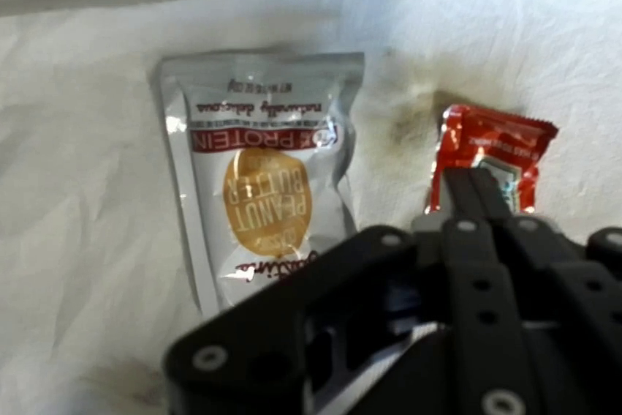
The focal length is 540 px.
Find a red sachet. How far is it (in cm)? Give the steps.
Position in the image: (497, 141)
Opposite edges: (436, 155), (537, 175)
Apparent size = √((537 − 436)² + (175 − 155)²) = 103 px
Physical size ≈ 3.7 cm
Distance = focal length × physical size / apparent size = 540 × 3.7 / 103 = 19.4 cm
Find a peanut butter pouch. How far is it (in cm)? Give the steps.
Position in the image: (256, 106)
Opposite edges: (177, 186), (347, 168)
Apparent size = √((347 − 177)² + (186 − 168)²) = 171 px
Physical size ≈ 6.1 cm
Distance = focal length × physical size / apparent size = 540 × 6.1 / 171 = 19.3 cm
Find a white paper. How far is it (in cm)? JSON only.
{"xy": [45, 307], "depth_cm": 20.9}
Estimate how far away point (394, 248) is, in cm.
11.9
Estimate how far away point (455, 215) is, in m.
0.14
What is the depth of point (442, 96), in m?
0.19
